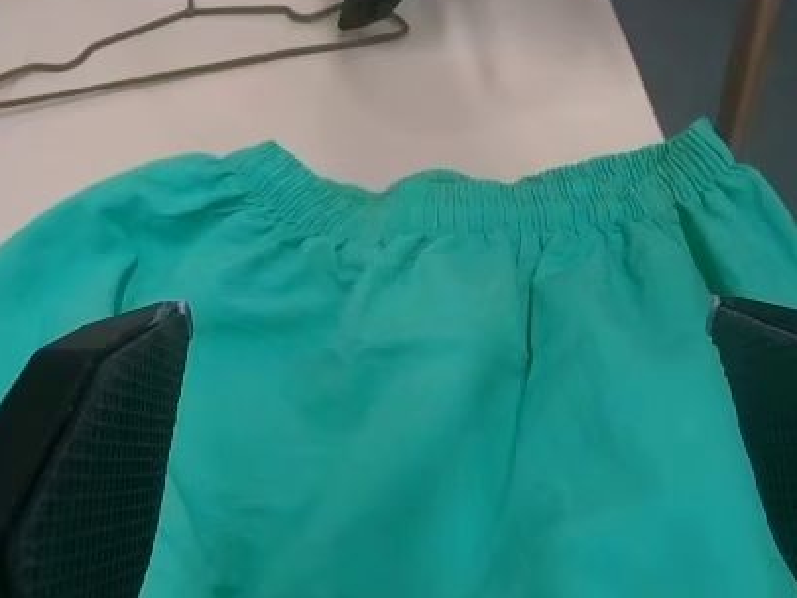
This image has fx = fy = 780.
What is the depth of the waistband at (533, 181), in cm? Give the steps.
Actual size ≈ 20.1 cm
Opposite edges: (250, 197), (736, 171)
Size in the image = √((736 − 250)² + (197 − 171)²) = 487 px
Distance from the camera = focal length × actual size / size in the image = 780 × 20.1 / 487 = 32.2 cm
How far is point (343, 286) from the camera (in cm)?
30.4
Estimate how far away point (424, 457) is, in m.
0.247
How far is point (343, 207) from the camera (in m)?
0.338
